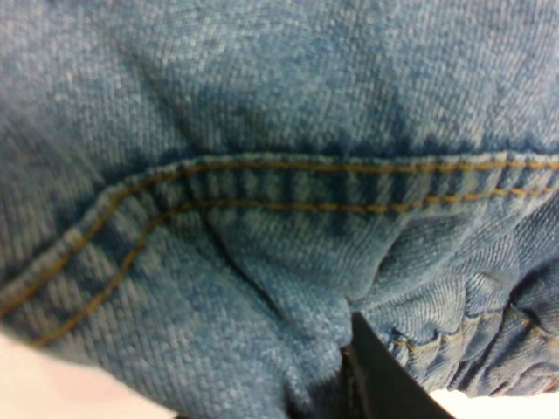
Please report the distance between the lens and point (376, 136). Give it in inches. 3.5
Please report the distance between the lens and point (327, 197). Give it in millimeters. 92
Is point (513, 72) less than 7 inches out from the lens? Yes.
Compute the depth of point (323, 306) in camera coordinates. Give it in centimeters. 9.0
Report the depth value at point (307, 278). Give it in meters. 0.094
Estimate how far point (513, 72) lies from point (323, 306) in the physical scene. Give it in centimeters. 5.2
